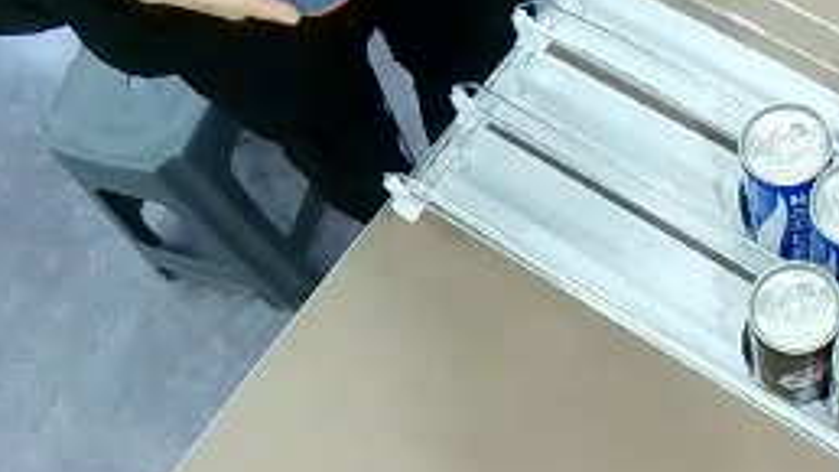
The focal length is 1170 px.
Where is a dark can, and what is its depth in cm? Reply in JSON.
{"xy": [798, 307], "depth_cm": 61.2}
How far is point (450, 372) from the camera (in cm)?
77.1
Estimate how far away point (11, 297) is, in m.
1.93
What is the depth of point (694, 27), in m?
0.82
